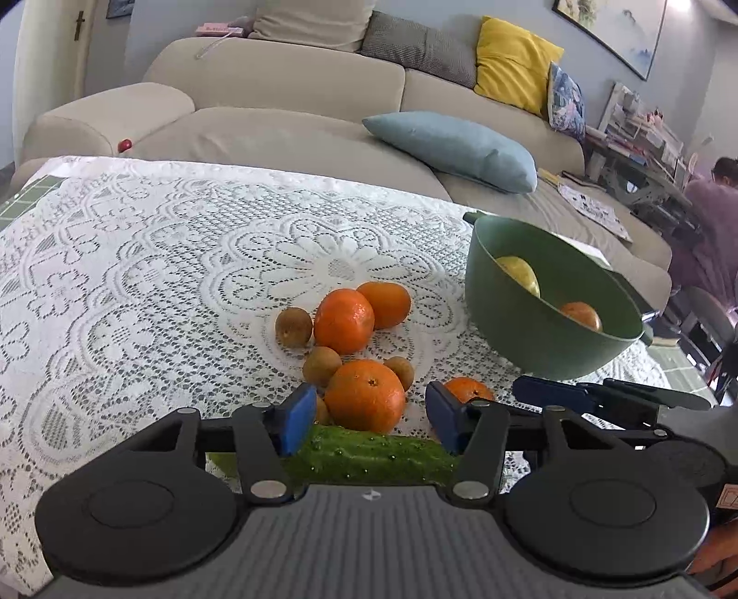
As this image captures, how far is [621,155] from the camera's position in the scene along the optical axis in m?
1.147

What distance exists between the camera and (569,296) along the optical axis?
358 mm

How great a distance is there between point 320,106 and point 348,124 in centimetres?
28.5

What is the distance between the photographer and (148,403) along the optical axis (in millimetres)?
173

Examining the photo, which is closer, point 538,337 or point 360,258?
point 538,337

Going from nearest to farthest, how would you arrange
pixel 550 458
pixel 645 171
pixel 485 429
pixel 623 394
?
pixel 550 458
pixel 485 429
pixel 623 394
pixel 645 171

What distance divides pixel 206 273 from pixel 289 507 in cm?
27.1

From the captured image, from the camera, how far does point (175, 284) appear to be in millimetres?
258

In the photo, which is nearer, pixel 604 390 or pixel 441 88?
pixel 604 390

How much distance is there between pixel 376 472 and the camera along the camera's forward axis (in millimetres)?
148

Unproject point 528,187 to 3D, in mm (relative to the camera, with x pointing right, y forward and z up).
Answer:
(371, 715, 282)

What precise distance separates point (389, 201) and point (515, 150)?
482mm

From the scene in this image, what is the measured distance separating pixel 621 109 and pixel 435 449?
2.118 m

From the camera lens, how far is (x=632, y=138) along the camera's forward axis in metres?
1.321

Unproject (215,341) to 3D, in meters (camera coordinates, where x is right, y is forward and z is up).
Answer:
(-0.110, 0.227, -0.024)

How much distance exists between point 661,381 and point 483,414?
439 millimetres

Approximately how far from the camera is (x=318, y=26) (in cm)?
95.3

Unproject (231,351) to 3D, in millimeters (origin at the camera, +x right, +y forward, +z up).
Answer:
(-97, 224, -30)

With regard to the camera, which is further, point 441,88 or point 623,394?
point 441,88

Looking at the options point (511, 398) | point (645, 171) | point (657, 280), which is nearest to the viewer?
point (511, 398)

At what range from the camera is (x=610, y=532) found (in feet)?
0.122

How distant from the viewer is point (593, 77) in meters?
1.220

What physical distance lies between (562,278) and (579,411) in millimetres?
236
